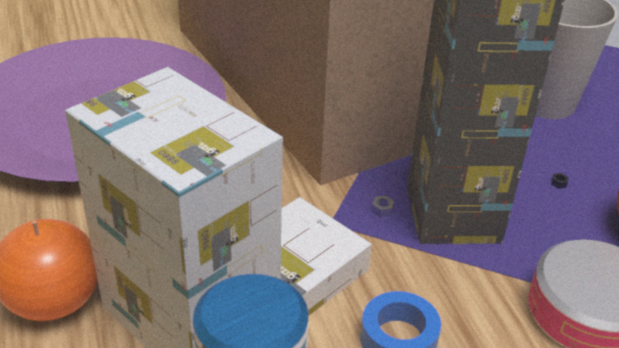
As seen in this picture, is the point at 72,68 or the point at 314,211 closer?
the point at 314,211

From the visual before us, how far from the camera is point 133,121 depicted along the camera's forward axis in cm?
42.1

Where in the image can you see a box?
[174, 204]

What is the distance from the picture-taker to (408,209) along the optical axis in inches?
24.34

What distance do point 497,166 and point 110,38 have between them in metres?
0.43

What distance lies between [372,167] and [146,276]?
264mm

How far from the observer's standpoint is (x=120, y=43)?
77.3cm

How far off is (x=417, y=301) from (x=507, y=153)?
0.12m

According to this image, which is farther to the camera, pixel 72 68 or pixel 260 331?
pixel 72 68

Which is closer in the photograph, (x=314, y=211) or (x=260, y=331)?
(x=260, y=331)

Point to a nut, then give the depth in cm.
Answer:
(386, 207), 60.6 cm

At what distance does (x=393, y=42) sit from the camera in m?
0.59

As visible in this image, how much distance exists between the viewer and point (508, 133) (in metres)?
0.52

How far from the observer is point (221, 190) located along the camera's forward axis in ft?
1.31

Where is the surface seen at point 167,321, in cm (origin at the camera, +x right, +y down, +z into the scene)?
(-8.3, 8.7, 45.6)

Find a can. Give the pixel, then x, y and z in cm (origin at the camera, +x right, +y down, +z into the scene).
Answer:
[595, 298], at (18.8, 8.2, 49.9)

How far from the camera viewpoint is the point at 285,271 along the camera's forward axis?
52.2 cm

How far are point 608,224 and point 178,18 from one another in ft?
1.67

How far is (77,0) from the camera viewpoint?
0.89m

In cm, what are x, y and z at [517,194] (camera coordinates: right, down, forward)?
(17.3, 1.7, 63.8)
